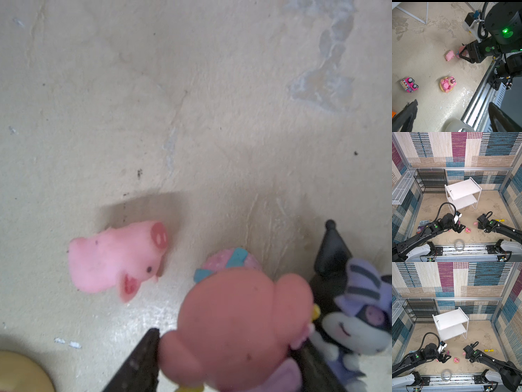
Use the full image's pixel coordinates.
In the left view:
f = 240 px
Question: Where does the pink pig at pixel 116,260 sit relative to the end effector, in its frame, along all three axes (centimeters)? Use a full sentence.
Answer: Getting the fingertips onto the pink pig at pixel 116,260 requires moving 4.4 centimetres left, 2.4 centimetres up and 2.0 centimetres forward.

